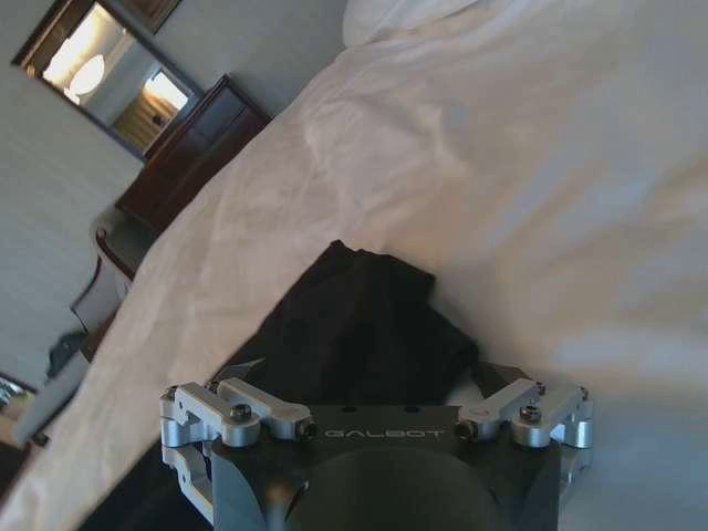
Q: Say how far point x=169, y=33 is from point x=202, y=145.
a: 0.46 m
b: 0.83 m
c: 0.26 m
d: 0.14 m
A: b: 0.83 m
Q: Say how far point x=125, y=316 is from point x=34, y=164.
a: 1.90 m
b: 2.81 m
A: b: 2.81 m
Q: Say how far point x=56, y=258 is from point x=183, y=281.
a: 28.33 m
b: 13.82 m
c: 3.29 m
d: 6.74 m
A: c: 3.29 m
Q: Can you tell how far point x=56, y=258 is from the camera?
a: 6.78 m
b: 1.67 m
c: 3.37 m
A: c: 3.37 m
